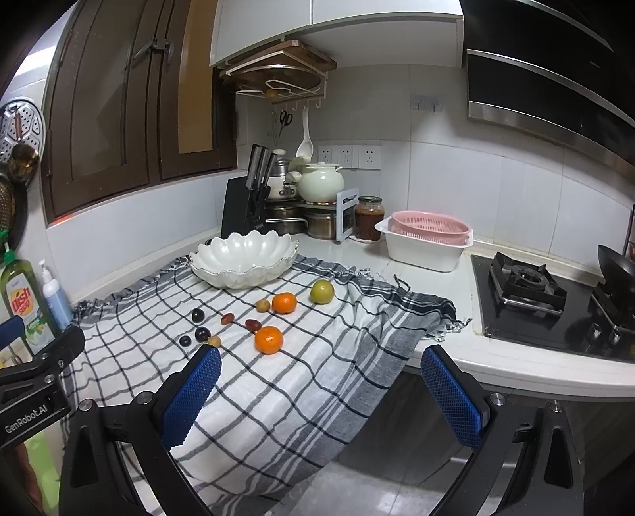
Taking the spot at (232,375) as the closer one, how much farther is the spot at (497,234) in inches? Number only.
15.2
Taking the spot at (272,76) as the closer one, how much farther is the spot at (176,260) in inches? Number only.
5.4
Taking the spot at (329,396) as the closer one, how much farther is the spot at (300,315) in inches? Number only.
3.8
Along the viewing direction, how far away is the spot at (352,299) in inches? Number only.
19.6
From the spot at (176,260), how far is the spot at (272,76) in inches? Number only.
24.4
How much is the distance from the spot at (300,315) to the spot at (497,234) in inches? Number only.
29.4
